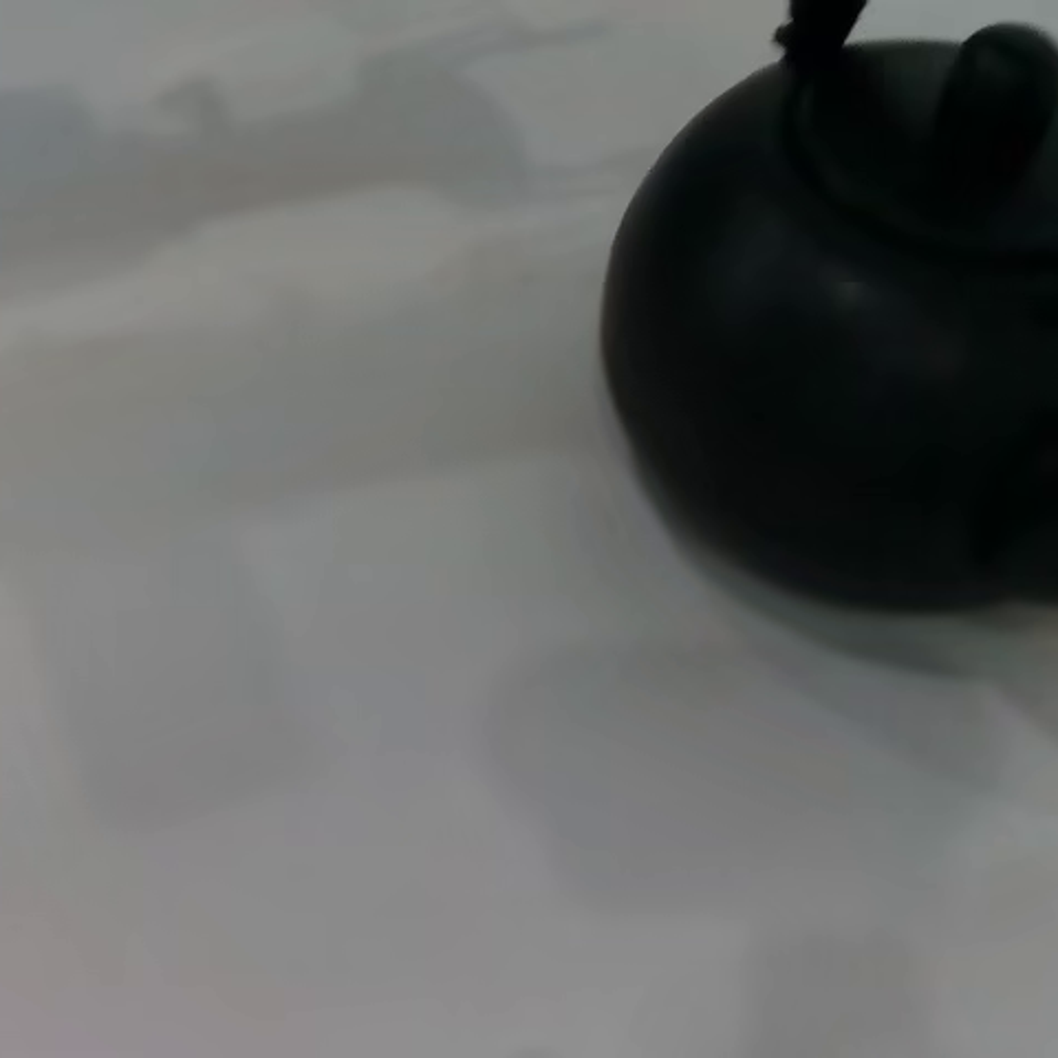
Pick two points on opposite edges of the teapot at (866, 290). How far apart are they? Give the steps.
Real span: about 12.1 cm
Edge pixels: (866, 42), (866, 607)
Apparent span = 607 - 42 = 565 px
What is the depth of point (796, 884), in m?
0.253
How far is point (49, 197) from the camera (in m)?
0.393
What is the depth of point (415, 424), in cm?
33.3
